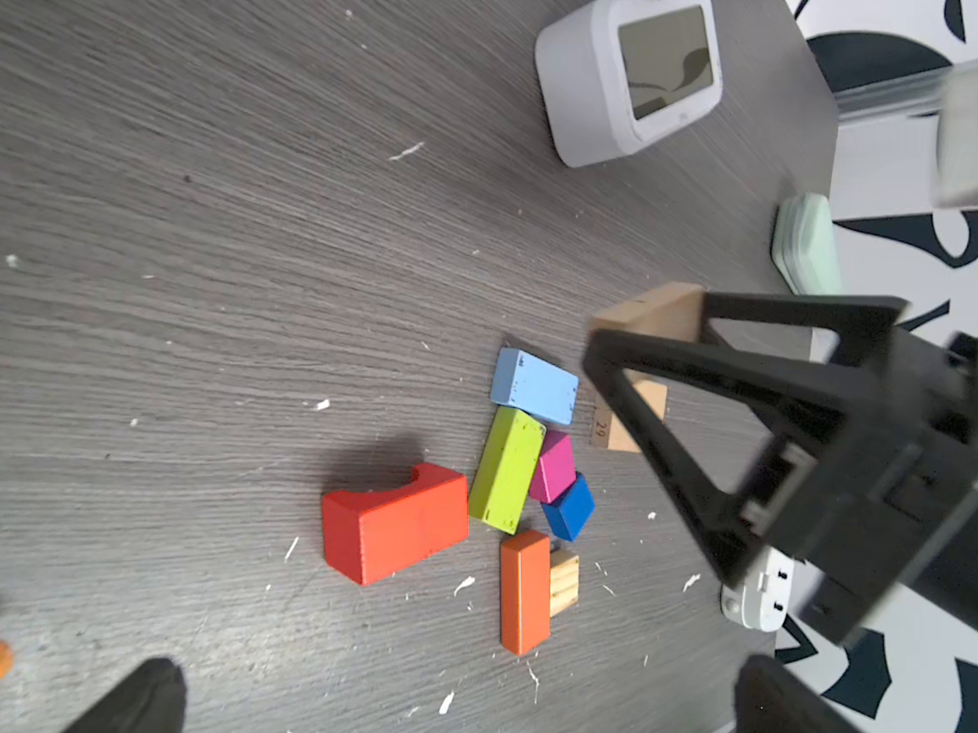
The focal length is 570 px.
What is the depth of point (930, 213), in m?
0.714
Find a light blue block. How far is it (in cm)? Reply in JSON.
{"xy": [536, 388], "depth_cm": 31.9}
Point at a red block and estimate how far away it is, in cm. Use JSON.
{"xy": [389, 529], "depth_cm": 23.5}
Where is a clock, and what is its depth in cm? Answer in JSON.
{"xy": [627, 59], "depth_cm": 29.9}
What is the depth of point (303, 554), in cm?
24.1
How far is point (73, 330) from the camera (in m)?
0.179
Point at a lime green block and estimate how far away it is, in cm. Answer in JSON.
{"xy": [508, 462], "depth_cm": 30.8}
